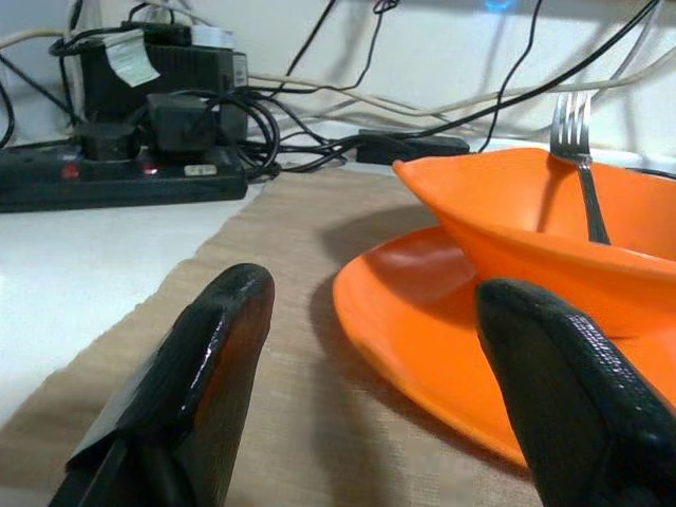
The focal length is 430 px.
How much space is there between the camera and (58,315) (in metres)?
0.197

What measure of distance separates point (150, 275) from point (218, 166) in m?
0.151

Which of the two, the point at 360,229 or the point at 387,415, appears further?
the point at 360,229

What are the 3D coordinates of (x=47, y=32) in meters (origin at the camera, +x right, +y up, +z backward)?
(-0.304, 0.230, -0.441)

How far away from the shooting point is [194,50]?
1.518 feet

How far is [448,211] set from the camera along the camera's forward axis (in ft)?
0.558

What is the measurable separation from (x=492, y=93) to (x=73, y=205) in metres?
0.469

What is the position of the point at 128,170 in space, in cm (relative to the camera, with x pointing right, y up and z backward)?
(-16.6, 6.5, -33.3)

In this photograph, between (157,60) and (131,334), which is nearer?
(131,334)

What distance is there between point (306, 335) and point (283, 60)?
467 mm

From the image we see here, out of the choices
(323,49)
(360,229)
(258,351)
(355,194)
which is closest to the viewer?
(258,351)

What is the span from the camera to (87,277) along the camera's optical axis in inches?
9.09

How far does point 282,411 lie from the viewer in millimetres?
151

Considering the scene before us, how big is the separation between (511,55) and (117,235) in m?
0.480

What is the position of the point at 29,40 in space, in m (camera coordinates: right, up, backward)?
(-0.318, 0.218, -0.434)

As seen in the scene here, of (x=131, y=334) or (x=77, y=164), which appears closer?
(x=131, y=334)

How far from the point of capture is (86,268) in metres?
0.239

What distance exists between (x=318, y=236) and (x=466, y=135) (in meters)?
0.324

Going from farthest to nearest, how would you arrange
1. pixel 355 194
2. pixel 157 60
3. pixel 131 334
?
pixel 157 60 → pixel 355 194 → pixel 131 334

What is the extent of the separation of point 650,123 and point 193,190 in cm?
55.6

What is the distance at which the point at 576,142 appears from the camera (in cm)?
29.3

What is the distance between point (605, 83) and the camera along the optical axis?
459 millimetres

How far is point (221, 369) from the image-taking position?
0.222 ft
